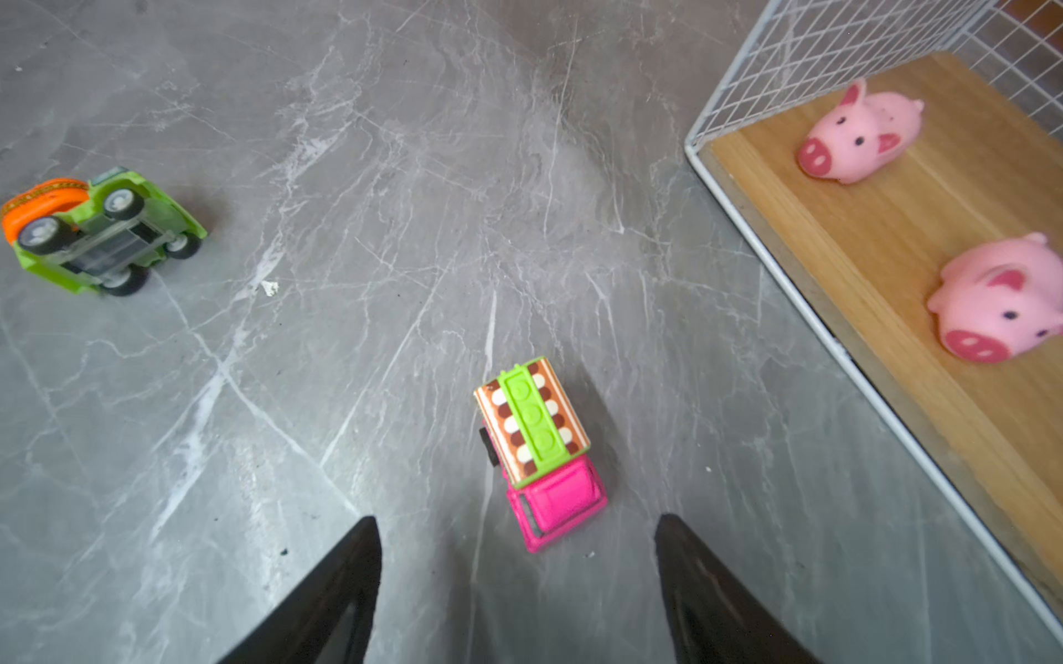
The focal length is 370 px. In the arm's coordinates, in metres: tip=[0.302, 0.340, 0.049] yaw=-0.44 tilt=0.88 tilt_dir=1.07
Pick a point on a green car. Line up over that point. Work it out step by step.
Green car: at (86, 233)
Going straight down, the gripper lands at: (506, 523)
Offset right in the picture ≈ -0.148 m
Offset up in the picture ≈ 0.087 m
Picture right, in the arm's axes = (cos(yaw), sin(yaw)) = (cos(-0.44), sin(-0.44)) = (0.905, -0.426)
Picture up, in the arm's axes = (-sin(yaw), cos(yaw)) = (0.426, 0.905)
Move = offset right × picture right + offset up × picture up = -0.148 × (0.905, -0.426) + 0.087 × (0.426, 0.905) = (-0.097, 0.142) m
New position = tip + move = (0.302, 0.340) + (-0.097, 0.142) = (0.205, 0.482) m
Distance to move = √((-0.097)² + 0.142²) = 0.172 m
Lined up before the move (within 0.02 m)? 0.172 ≥ 0.02, so no
